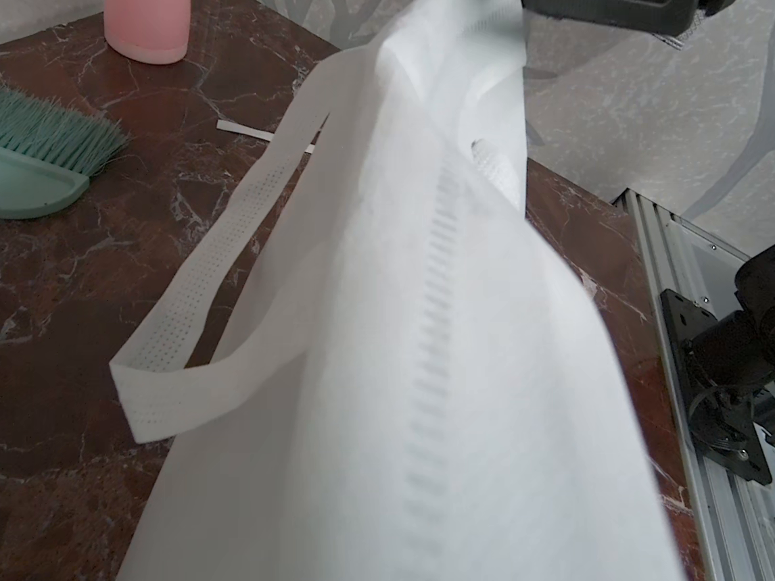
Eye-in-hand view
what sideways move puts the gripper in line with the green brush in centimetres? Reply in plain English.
It comes to 25.7 centimeters to the left.

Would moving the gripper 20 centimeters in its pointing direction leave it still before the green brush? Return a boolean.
True

